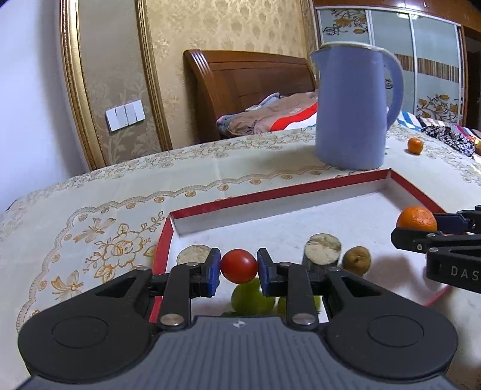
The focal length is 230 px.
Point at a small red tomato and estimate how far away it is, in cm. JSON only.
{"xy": [237, 263], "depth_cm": 13.5}
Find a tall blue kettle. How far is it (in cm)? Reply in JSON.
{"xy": [353, 124], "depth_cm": 34.0}
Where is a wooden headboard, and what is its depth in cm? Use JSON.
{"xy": [233, 80], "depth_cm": 120.7}
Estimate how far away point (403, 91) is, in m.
0.332
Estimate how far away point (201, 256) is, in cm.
18.9
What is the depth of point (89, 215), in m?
0.336
